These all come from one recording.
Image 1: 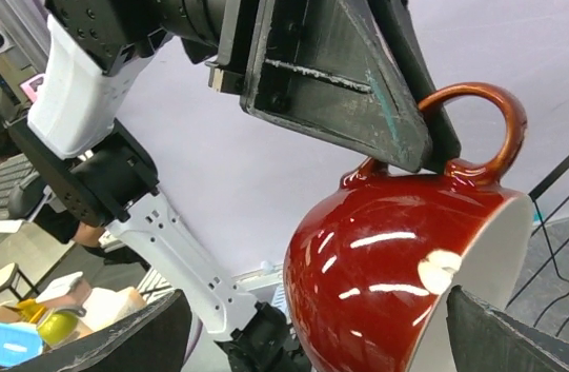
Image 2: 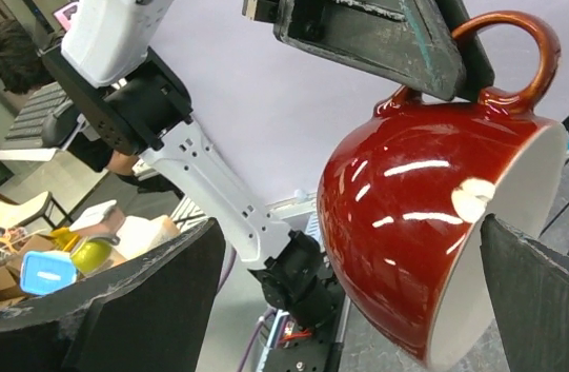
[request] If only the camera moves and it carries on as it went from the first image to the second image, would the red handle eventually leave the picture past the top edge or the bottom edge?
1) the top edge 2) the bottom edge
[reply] 1) the top edge
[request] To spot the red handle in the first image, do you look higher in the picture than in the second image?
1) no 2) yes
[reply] 1) no
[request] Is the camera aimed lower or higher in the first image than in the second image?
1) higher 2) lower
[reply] 1) higher
